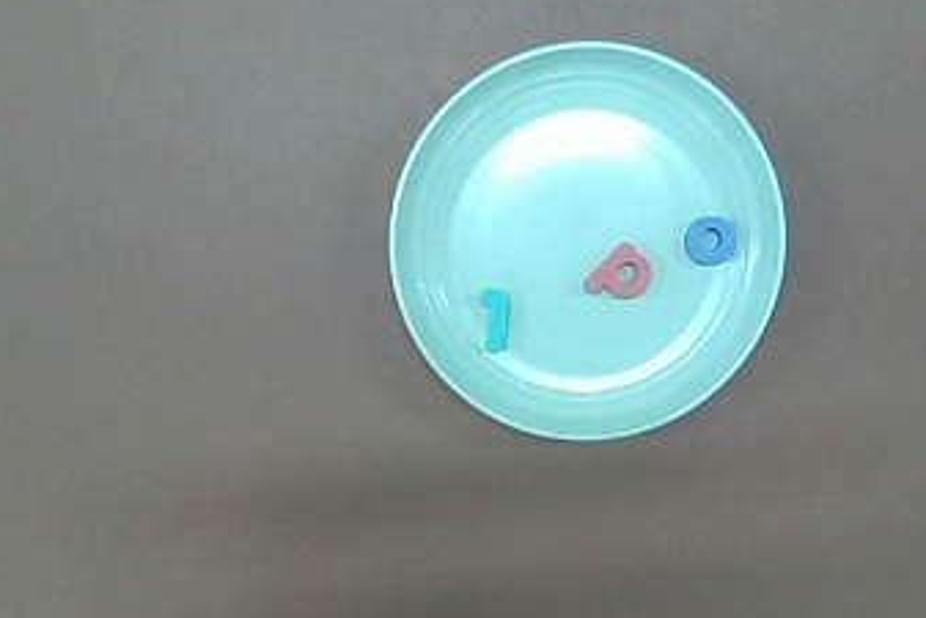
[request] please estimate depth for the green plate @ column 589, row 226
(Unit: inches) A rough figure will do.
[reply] 22 inches.
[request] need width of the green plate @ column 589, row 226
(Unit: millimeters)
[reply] 196 millimeters.
